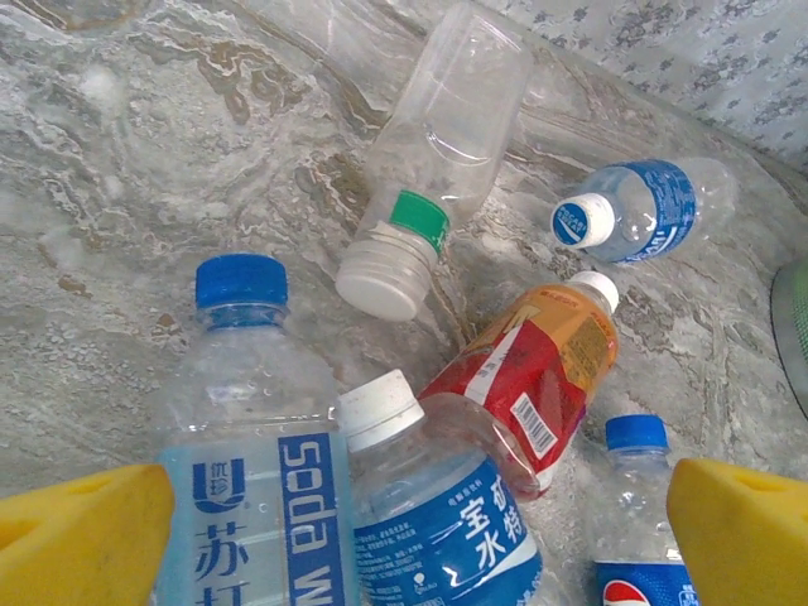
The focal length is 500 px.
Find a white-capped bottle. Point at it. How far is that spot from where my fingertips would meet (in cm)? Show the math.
Where the fingertips would meet: at (417, 490), depth ≈ 9.3 cm
White-capped bottle: at (635, 208), depth ≈ 28.7 cm
Forward = object depth - fingertip depth = 28.7 - 9.3 = 19.4 cm
Right of the fingertips ≈ 13.0 cm
Down from the fingertips ≈ -9.0 cm
Distance = sqrt(forward^2 + right^2 + down^2) = sqrt(19.4^2 + 13.0^2 + (-9.0)^2) = 25.0 cm
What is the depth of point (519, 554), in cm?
16.5
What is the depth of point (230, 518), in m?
0.13
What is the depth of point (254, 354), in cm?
15.7
